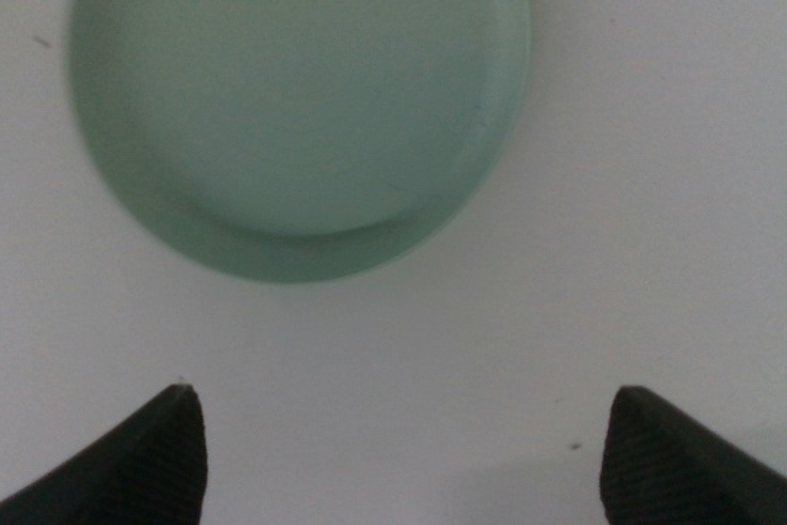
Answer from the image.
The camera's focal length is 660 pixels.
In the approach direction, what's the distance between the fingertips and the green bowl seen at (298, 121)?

17.9 centimeters from the fingertips.

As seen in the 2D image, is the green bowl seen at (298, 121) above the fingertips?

Yes.

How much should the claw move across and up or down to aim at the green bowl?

About 3.5 centimeters to the left and 3.3 centimeters up.

